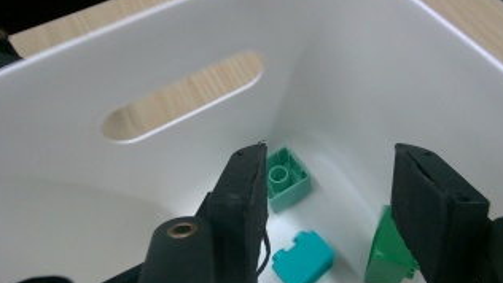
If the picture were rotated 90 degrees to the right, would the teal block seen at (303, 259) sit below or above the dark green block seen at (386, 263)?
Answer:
above
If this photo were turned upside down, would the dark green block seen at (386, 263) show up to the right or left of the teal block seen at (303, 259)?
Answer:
left
